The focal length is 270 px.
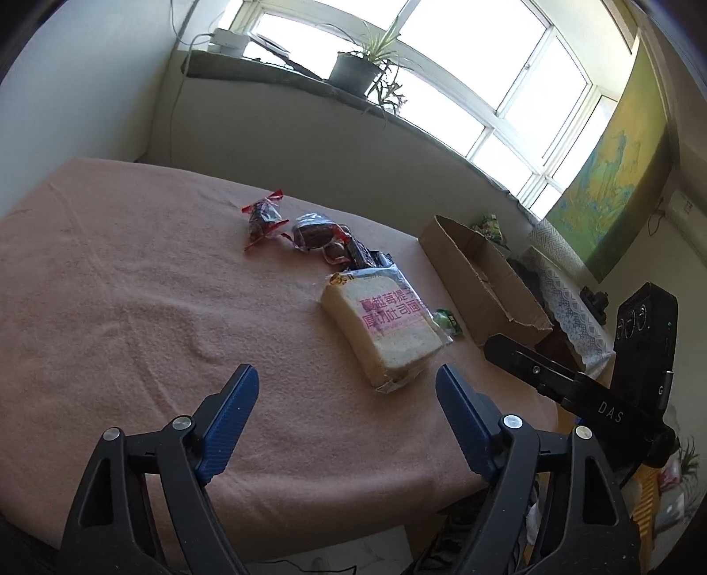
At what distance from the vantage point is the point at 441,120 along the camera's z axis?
1352mm

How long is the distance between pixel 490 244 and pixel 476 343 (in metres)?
0.28

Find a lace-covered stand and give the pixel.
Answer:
(570,310)

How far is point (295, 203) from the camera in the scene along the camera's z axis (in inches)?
15.29

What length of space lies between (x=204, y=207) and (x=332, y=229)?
6.24 inches

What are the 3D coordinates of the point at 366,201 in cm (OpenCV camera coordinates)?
(5.9, -30.1, 85.4)

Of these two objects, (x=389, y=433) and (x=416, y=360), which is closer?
(x=389, y=433)

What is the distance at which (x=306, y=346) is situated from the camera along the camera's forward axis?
0.22 meters

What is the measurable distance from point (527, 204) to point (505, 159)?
48.2 cm

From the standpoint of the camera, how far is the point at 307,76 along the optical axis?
53.9 centimetres

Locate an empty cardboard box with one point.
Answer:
[480, 277]

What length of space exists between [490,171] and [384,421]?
2.05 metres

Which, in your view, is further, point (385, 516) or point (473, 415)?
point (385, 516)

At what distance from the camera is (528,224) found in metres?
1.05

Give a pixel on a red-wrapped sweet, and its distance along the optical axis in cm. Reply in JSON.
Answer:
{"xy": [264, 218], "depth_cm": 26.4}

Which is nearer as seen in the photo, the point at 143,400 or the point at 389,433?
the point at 143,400

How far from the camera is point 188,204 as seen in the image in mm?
273

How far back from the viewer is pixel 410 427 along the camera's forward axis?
0.20 metres

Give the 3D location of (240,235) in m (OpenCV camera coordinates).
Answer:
(-0.120, -0.064, 0.279)

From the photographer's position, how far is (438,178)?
0.83 m
